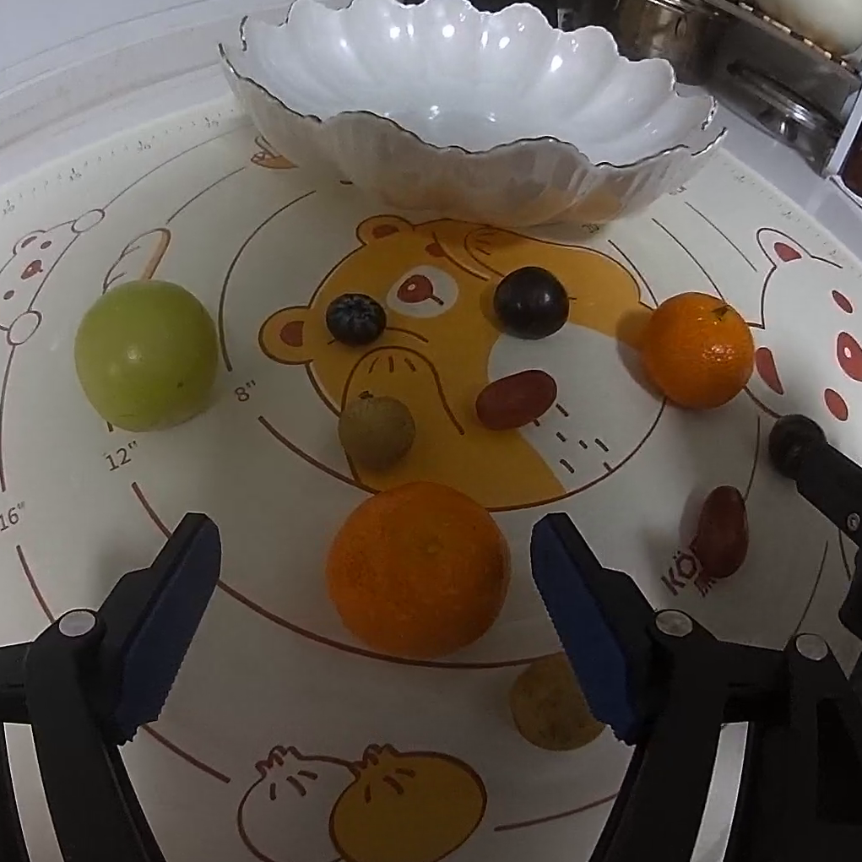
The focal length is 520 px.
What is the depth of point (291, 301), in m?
0.207
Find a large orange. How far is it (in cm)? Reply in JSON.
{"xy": [417, 567], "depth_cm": 11.3}
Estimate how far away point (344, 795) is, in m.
0.105
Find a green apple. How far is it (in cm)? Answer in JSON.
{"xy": [147, 354], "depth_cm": 14.0}
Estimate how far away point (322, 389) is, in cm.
18.2
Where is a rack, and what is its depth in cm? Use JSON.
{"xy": [721, 6], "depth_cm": 33.8}
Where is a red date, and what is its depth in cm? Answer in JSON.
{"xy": [516, 398], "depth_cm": 16.7}
